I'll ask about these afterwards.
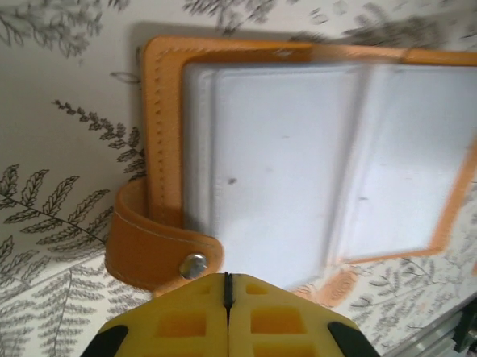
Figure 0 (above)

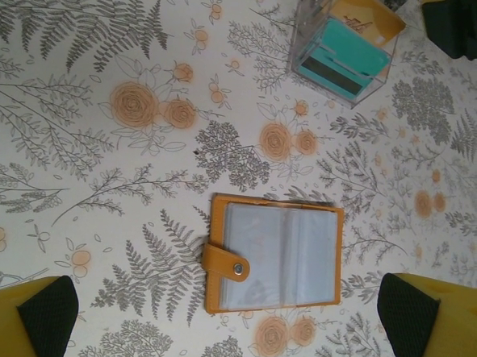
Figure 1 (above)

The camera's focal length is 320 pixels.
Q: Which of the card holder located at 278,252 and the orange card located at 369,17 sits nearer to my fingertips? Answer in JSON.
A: {"answer": "card holder"}
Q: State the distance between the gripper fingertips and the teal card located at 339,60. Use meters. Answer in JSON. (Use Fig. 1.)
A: {"answer_m": 0.312}
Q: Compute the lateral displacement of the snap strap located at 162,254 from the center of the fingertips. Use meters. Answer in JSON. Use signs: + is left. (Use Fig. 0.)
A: {"left_m": 0.018}
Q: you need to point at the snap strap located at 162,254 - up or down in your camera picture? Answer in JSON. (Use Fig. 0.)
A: {"answer": "up"}
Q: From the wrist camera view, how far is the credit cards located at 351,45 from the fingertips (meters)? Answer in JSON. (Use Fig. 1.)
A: {"answer_m": 0.318}
